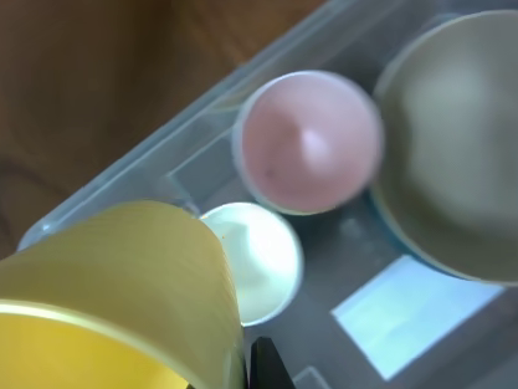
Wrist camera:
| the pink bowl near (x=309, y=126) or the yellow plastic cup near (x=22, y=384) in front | The yellow plastic cup |
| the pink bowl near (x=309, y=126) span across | 7.9 cm |
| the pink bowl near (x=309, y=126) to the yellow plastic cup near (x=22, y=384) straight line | 18.4 cm |
